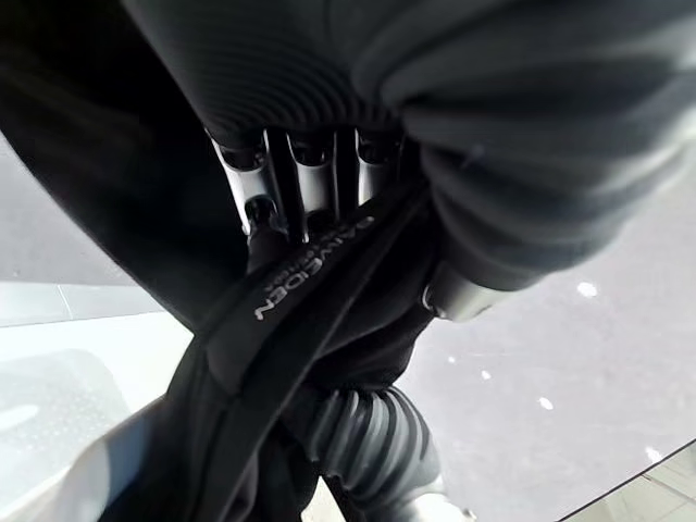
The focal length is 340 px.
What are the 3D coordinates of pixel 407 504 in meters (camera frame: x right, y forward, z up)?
(0.018, 0.121, -0.079)

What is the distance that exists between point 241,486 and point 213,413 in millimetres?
20

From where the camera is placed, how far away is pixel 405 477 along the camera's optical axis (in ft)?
0.394

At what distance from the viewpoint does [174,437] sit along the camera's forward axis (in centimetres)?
7.9

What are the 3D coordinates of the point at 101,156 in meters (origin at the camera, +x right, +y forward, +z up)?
(-0.084, 0.113, 0.041)

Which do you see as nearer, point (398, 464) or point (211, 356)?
point (211, 356)

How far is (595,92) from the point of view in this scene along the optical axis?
0.042 m

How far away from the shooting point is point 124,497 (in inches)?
3.07

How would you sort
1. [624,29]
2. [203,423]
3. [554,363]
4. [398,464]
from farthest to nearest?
[554,363]
[398,464]
[203,423]
[624,29]

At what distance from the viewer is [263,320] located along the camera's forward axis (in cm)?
7.8

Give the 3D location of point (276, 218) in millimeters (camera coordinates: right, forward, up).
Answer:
(-26, 115, 21)

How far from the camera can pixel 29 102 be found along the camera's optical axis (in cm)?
10.1

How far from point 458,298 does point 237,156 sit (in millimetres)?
69

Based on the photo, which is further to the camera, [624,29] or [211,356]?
[211,356]

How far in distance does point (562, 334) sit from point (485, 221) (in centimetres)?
88.1

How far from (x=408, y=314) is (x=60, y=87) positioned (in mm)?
124

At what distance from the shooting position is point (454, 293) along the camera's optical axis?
8.3 centimetres

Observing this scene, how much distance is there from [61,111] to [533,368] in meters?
0.902

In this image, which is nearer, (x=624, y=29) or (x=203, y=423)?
(x=624, y=29)

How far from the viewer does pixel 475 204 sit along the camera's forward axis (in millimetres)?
61

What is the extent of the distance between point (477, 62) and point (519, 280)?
0.137ft

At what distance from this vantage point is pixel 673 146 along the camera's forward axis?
4.4cm

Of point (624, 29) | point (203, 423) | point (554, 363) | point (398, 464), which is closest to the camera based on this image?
point (624, 29)
